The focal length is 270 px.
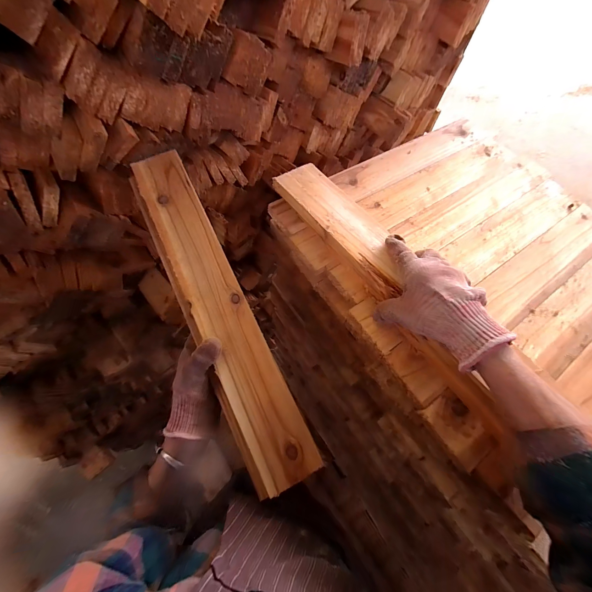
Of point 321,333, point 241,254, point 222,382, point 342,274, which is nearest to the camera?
point 222,382

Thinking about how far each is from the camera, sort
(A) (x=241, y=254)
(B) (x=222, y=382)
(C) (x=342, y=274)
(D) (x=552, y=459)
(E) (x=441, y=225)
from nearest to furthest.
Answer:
(D) (x=552, y=459), (B) (x=222, y=382), (C) (x=342, y=274), (E) (x=441, y=225), (A) (x=241, y=254)

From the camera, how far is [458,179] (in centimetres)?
48.5

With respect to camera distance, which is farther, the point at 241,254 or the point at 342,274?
the point at 241,254

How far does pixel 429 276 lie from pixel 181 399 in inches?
12.81

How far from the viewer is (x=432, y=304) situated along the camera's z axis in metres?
0.269

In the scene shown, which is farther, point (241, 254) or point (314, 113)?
point (241, 254)

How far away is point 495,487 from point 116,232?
2.262 ft

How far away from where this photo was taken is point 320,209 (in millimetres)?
375

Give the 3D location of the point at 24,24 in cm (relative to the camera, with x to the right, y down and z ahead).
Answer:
(-34.2, -34.2, 33.5)

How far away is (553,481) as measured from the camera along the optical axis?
208 millimetres

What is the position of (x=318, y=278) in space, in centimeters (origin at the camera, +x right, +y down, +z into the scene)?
(3.5, -2.7, 41.4)

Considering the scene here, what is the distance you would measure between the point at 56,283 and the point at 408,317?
2.108 feet

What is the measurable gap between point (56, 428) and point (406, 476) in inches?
37.51

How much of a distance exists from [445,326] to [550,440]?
0.112m

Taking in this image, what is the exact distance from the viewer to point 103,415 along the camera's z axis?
0.895 meters

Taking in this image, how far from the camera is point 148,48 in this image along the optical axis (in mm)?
359

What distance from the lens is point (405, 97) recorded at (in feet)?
2.335

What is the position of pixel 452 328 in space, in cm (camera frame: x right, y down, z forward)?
(15.0, 3.1, 25.5)

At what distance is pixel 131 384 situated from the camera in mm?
893

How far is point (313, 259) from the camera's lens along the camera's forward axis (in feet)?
1.267

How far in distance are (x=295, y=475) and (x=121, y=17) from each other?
2.055 ft

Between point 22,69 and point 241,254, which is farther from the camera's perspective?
point 241,254
